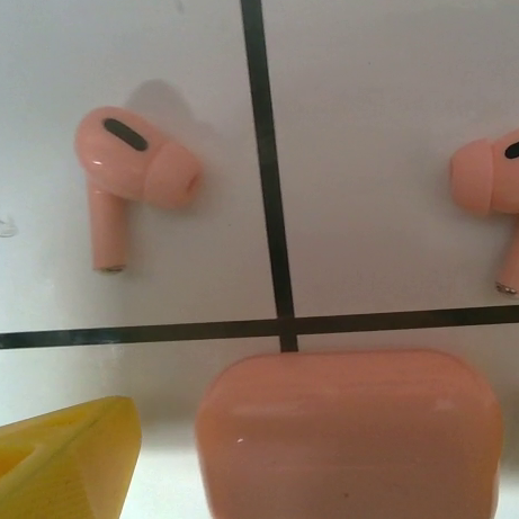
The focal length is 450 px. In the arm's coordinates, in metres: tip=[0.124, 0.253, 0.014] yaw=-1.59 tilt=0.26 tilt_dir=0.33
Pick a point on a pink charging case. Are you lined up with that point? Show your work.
Pink charging case: pixel (350, 435)
Where the gripper would land: (330, 417)
Gap right in the picture ~ 0.005 m
Gap up in the picture ~ 0.006 m (measured parallel to the ground, though from here the point appears below the landing spot)
Picture right, in the arm's axes = (cos(yaw), sin(yaw)) = (cos(-1.59), sin(-1.59)) = (-0.019, -1.000)
Picture up, in the arm's axes = (-sin(yaw), cos(yaw)) = (1.000, -0.019)
Move = gap right * picture right + gap up * picture up = 0.005 * (-0.019, -1.000) + 0.006 * (1.000, -0.019) = (0.006, -0.005) m
Goal = tip + move = (0.124, 0.253) + (0.006, -0.005) = (0.130, 0.248) m
Distance to move = sqrt(0.006**2 + (-0.005)**2) = 0.008 m
Lined up (within 0.02 m)? 0.008 < 0.02, so yes
